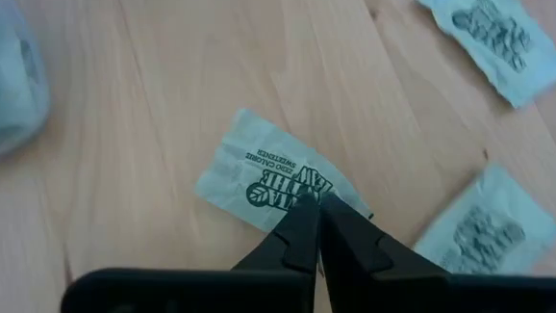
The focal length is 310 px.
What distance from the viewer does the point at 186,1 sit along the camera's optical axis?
0.124m

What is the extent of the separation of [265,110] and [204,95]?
24 millimetres

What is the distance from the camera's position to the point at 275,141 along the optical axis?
0.372ft

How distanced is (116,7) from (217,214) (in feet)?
0.302

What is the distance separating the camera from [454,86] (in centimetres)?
12.0

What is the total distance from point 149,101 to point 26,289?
77mm

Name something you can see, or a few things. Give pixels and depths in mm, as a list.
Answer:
- pale green sachet (267,174): 112 mm

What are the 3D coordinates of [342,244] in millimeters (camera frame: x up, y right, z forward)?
(-20, 15, 71)

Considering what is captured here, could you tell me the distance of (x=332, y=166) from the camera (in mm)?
114

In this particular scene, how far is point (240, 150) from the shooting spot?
11.3 centimetres

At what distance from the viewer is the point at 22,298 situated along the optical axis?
0.106 meters

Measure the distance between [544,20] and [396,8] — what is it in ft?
0.201

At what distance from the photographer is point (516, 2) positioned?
0.409 feet

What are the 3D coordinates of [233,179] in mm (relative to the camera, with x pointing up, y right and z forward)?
(-8, -16, 111)

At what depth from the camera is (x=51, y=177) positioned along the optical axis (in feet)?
0.370
